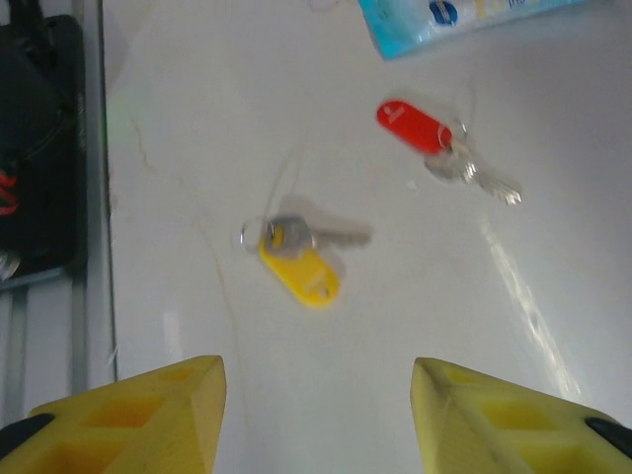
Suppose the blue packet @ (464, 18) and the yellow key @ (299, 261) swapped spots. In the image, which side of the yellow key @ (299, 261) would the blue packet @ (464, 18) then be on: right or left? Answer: left
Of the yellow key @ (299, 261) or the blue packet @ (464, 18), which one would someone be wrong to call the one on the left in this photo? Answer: the blue packet
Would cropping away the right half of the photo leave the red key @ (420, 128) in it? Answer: no
